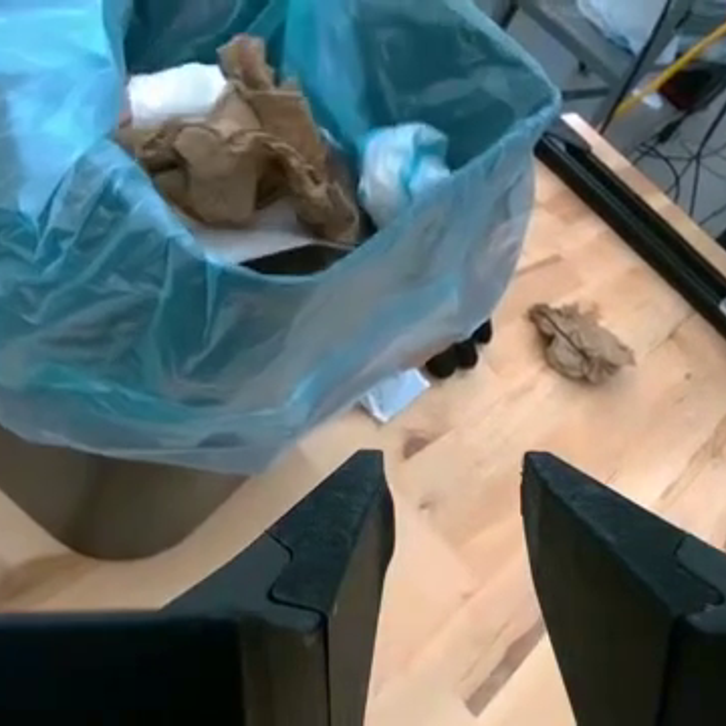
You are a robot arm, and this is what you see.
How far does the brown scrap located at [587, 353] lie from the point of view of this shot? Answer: That's 53.4 centimeters.
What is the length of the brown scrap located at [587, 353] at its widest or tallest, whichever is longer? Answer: Approximately 8.5 centimeters.
